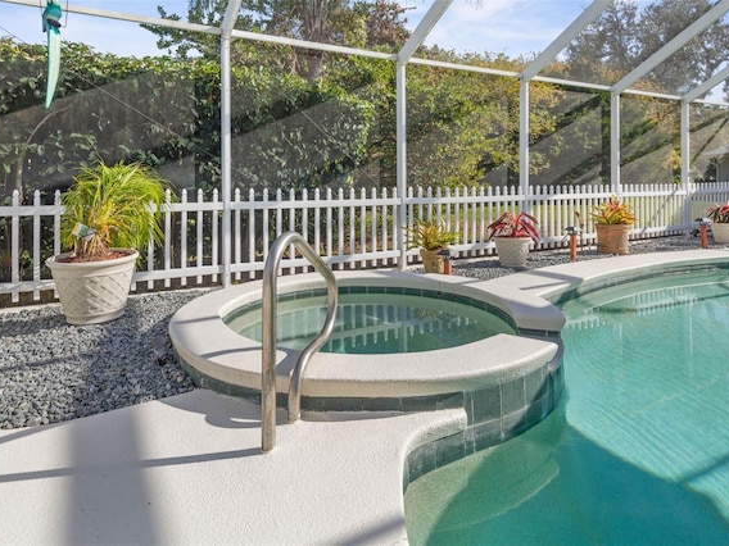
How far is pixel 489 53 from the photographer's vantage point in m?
15.0

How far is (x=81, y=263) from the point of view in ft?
12.4

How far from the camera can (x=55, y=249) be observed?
180 inches

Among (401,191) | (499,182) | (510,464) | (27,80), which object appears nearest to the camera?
(510,464)

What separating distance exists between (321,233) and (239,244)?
1623 millimetres

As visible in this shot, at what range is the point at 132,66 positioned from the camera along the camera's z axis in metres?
5.44

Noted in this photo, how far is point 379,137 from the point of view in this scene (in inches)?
367

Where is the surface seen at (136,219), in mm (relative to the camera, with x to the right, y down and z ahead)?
(-1912, -447, 4275)

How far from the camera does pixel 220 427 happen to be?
2066 mm

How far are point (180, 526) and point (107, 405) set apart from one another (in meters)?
1.18

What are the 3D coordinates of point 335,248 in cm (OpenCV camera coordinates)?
(-39, -34, 693)

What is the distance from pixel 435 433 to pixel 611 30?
816 cm

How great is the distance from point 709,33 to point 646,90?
129cm

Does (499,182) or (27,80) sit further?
(499,182)

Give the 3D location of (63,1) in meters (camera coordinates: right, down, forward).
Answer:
(-2.80, -2.52, 4.72)

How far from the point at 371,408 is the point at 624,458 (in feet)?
3.55

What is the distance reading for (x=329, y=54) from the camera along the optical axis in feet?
32.8

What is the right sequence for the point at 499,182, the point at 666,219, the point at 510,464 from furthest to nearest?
the point at 499,182
the point at 666,219
the point at 510,464

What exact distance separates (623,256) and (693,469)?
494cm

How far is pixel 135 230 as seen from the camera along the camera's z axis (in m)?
4.33

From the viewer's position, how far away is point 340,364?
7.59 ft

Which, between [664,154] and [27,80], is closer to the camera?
[27,80]

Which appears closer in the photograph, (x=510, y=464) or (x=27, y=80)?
(x=510, y=464)
